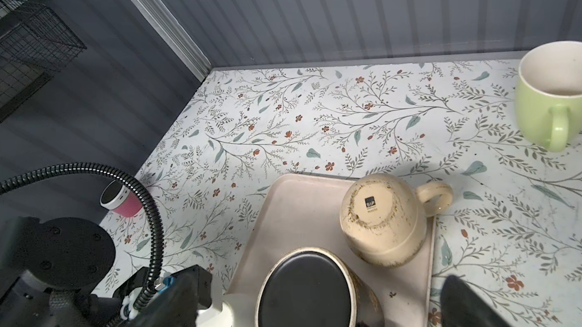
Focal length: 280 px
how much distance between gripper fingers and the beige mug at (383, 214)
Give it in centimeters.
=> The gap is 21.1 centimeters.
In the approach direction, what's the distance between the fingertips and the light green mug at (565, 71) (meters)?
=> 0.273 meters in the pointing direction.
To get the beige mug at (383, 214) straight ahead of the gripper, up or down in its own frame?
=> Go down.
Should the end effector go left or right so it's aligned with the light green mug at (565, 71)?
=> From what I can see, right.
